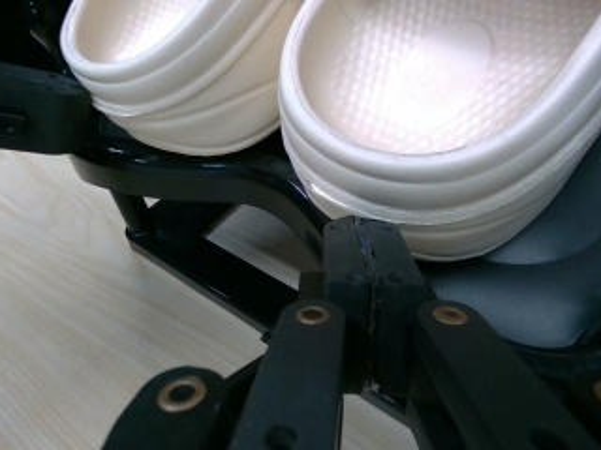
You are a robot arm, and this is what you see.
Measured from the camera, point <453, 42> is 0.123 metres away.
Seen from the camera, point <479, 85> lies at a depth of 0.117 metres.
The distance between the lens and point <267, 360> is 0.061 metres.
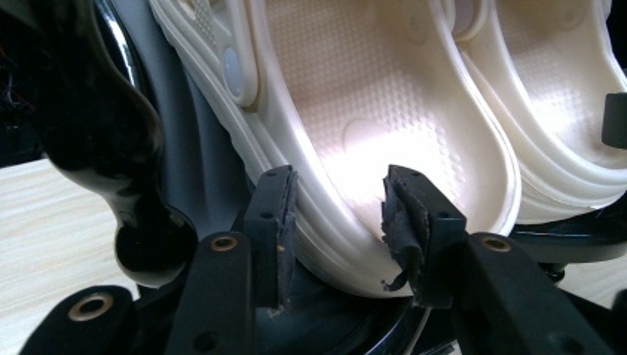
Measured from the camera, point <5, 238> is 0.284 metres away.
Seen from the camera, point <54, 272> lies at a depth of 0.260 metres.
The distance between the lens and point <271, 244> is 0.075 metres.
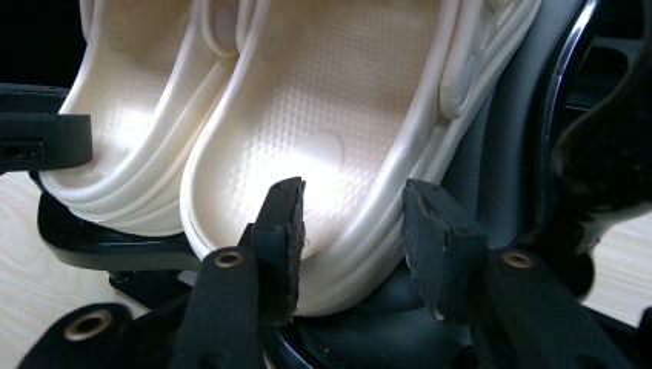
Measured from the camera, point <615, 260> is 0.269 metres away.
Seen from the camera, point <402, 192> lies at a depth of 0.124 metres.
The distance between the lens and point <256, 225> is 0.077 metres.
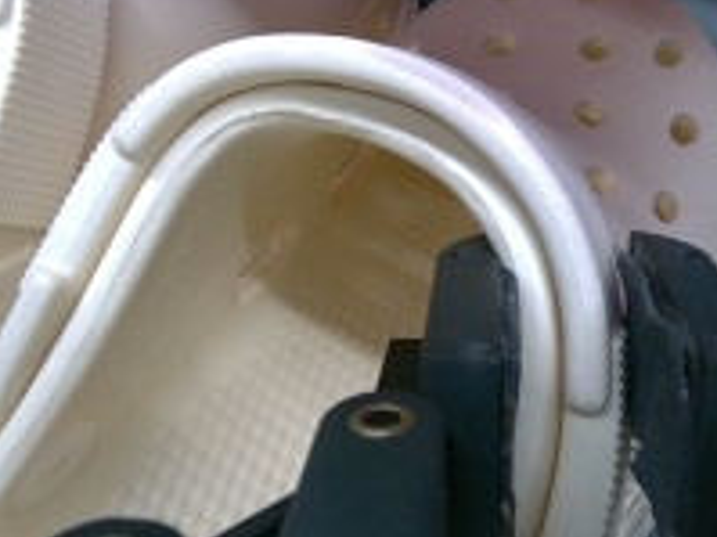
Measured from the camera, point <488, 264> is 0.094 metres away.
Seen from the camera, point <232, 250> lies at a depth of 0.153 metres.
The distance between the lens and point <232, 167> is 0.122 metres.
